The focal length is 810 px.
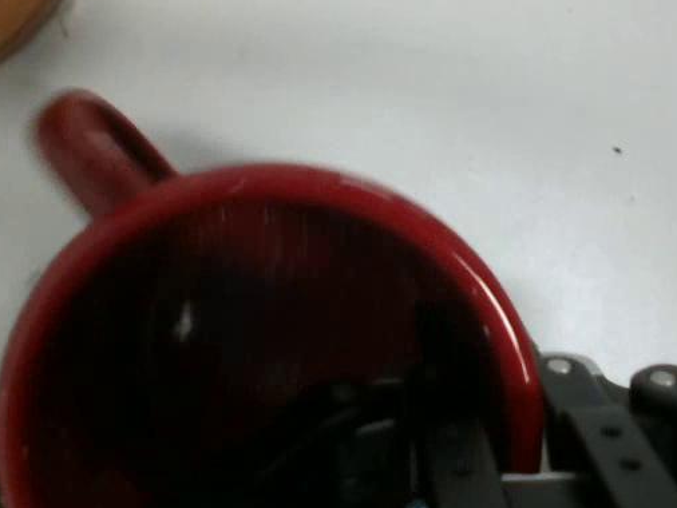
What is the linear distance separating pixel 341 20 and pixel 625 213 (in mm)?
100

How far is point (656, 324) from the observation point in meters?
0.243

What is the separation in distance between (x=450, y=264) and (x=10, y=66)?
0.146 metres

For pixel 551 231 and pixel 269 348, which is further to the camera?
pixel 551 231

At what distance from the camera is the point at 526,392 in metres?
0.142

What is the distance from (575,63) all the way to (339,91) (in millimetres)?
69

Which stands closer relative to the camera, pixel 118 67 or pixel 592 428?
pixel 592 428

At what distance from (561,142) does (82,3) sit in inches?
5.56

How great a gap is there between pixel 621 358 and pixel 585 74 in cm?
8.5

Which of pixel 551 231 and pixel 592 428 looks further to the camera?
pixel 551 231

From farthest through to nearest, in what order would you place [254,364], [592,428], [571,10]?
[571,10] → [254,364] → [592,428]

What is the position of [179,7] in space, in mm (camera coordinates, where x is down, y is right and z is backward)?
(-69, -44, -227)

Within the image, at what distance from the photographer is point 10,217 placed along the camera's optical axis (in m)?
0.229

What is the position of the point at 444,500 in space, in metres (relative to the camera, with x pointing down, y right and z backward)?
(0.033, 0.014, -0.107)

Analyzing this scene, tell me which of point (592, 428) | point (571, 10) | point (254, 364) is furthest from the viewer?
point (571, 10)

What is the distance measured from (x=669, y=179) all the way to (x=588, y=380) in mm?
117

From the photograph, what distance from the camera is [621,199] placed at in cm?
24.0

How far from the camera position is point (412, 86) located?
0.233m

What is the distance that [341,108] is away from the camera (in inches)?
9.15

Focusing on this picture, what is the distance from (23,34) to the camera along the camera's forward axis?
221 mm

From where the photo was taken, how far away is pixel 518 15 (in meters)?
0.234

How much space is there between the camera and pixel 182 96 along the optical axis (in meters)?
0.229

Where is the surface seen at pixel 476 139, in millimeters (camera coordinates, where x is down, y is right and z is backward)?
(-33, 40, -235)
